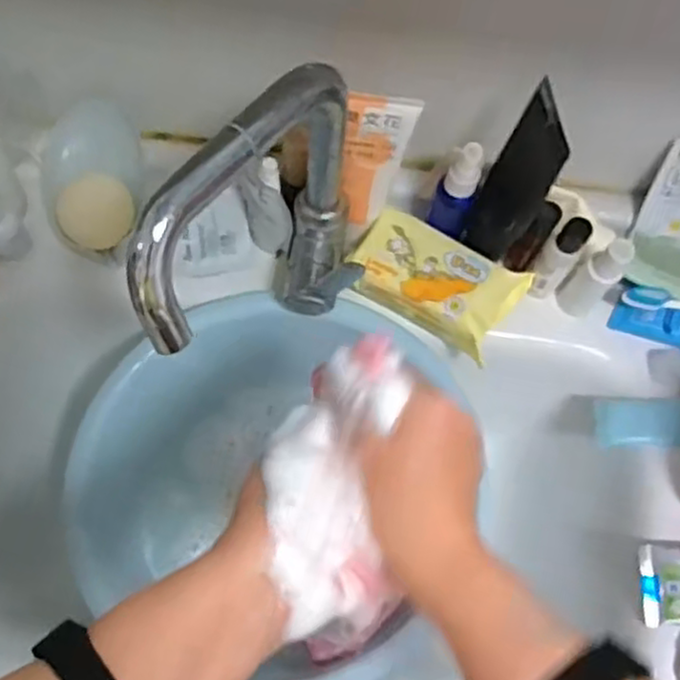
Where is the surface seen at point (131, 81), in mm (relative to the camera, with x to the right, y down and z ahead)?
(-181, -216, 643)

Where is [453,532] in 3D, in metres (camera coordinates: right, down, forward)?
(0.052, 0.089, 0.325)

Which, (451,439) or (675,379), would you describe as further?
(675,379)

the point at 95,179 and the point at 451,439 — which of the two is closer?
the point at 451,439

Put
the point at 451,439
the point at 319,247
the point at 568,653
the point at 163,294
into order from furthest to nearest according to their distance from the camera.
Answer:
the point at 319,247
the point at 163,294
the point at 451,439
the point at 568,653

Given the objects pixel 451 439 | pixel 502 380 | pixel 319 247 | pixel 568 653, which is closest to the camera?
pixel 568 653

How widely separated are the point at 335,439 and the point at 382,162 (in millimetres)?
244

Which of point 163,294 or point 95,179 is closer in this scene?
point 163,294

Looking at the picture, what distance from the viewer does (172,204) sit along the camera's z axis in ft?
1.21

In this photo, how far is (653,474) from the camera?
1.866 ft

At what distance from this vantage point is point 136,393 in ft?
1.87

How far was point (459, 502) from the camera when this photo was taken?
1.092ft

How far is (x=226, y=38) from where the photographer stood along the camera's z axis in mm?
671

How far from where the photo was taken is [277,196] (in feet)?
1.86

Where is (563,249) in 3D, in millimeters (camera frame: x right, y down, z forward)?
(158, -60, 553)

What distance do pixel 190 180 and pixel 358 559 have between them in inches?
8.19

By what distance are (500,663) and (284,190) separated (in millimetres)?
373

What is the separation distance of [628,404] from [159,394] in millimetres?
373

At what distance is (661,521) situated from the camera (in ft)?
1.83

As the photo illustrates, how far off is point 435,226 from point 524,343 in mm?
119

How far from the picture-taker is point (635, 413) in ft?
1.90

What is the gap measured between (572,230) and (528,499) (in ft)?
0.72

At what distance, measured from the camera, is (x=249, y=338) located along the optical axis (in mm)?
606
